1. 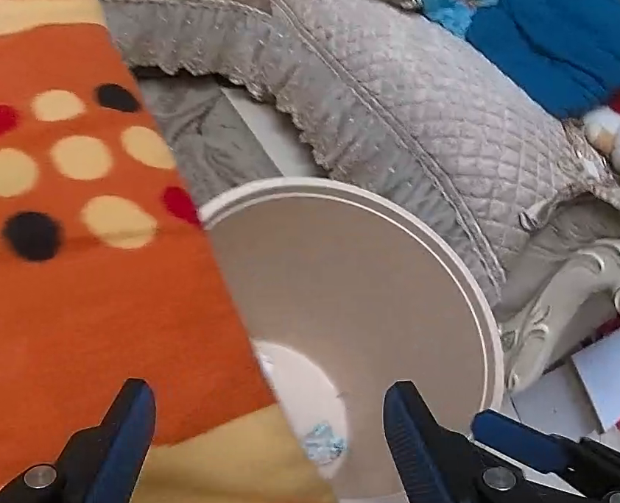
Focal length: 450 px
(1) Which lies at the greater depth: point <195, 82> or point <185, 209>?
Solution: Point <195, 82>, I'd say.
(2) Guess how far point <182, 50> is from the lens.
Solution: Estimated at 1.016 m.
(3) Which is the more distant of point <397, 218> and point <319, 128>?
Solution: Looks like point <319, 128>.
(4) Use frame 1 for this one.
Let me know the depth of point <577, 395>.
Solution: Roughly 0.743 m.
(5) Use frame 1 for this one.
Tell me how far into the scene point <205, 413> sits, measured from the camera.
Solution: I'd estimate 0.163 m.
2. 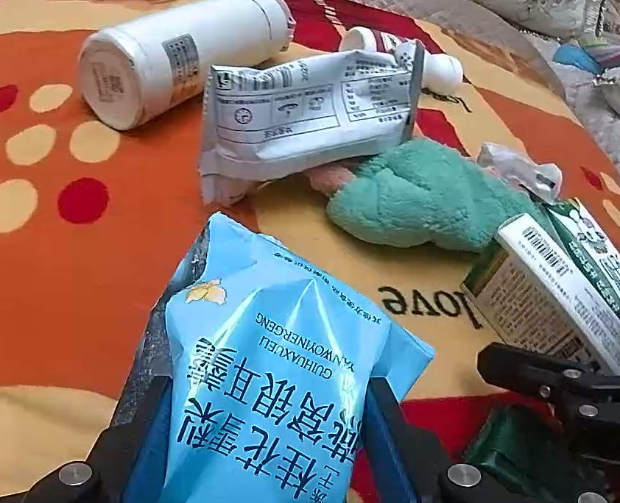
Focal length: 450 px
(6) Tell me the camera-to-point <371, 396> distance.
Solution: About 0.108 m from the camera.
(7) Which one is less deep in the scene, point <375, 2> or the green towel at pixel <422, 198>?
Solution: The green towel at pixel <422, 198> is closer.
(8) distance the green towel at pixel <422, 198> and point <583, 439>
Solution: ~0.134 m
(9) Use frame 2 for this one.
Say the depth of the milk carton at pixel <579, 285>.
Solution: That's 0.188 m.
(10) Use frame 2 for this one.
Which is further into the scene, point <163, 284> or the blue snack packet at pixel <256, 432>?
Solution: Point <163, 284> is the more distant one.
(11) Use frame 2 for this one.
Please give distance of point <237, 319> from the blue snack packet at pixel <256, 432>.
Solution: It comes to 0.029 m.
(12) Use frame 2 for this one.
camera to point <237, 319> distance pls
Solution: Roughly 0.113 m from the viewpoint.
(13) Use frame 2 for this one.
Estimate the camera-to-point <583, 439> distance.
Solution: Roughly 0.120 m.
